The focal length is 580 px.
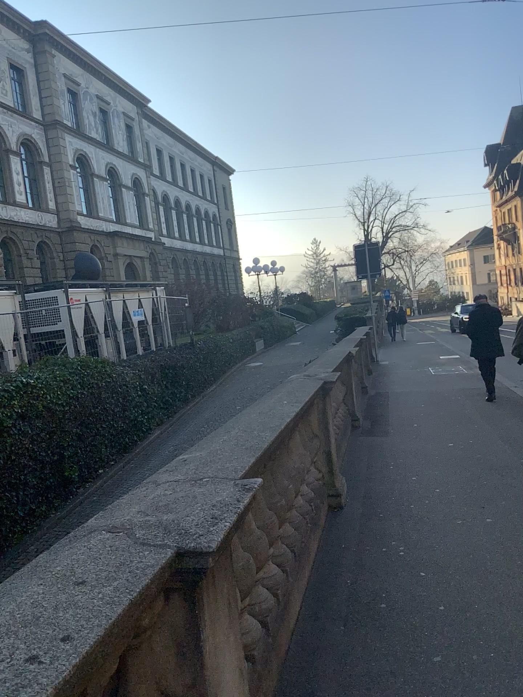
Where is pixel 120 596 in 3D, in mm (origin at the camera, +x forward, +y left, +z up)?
(1104, 268, -488)

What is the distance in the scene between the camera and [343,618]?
2930 millimetres

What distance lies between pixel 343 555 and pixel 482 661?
4.06ft

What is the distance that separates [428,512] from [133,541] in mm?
3442

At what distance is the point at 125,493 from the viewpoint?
71.2 inches

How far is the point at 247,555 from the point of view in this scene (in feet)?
6.66

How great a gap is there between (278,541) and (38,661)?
6.93 feet

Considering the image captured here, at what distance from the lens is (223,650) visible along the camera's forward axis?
1.66m

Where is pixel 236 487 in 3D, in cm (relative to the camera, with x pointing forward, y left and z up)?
(177, 7, -45)

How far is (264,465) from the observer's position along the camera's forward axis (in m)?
2.69

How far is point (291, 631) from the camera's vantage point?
2.79 m

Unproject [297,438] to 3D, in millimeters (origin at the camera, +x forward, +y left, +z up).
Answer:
(3822, -242, -645)

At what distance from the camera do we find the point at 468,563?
136 inches

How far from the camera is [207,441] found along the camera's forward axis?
2.32 meters

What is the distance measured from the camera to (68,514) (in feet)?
5.52
